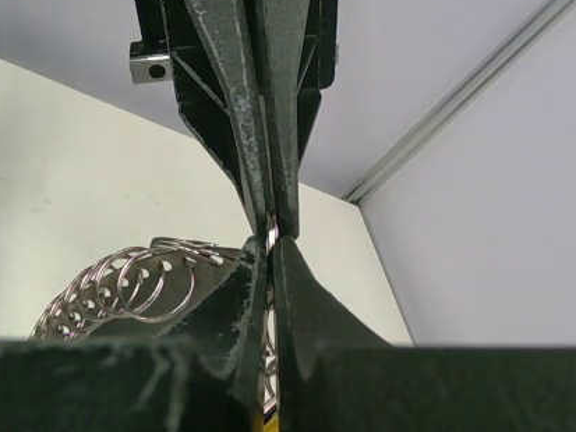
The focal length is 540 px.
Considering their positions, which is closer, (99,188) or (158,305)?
(158,305)

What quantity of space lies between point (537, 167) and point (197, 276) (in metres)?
0.770

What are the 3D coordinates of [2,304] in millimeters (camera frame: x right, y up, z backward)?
(-254, -79, -480)

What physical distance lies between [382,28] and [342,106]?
0.505ft

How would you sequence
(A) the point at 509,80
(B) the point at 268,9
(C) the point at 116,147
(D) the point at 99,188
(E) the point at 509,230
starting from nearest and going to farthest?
(B) the point at 268,9, (D) the point at 99,188, (C) the point at 116,147, (E) the point at 509,230, (A) the point at 509,80

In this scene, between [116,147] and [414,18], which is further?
[414,18]

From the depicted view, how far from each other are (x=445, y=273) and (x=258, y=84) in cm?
79.4

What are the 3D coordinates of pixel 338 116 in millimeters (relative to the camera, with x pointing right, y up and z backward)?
(87, 175, -945)

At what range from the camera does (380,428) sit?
0.104ft

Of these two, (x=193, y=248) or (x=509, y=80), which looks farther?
(x=509, y=80)

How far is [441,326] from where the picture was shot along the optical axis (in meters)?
0.865

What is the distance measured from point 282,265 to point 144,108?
77.8 cm

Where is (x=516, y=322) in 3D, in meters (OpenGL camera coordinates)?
(0.320, -0.149, -0.773)

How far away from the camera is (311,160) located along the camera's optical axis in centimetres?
101.3

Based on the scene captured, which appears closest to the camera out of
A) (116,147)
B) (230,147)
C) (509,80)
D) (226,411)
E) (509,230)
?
(226,411)

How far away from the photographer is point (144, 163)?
728mm

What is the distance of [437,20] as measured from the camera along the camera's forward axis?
83.9 centimetres

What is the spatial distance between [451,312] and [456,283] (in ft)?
0.153

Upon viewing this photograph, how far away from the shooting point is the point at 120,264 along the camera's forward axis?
0.556ft

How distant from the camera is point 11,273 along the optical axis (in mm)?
504

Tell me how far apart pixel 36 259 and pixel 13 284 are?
39 mm

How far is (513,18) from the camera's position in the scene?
2.845 feet

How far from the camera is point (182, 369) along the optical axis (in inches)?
1.33
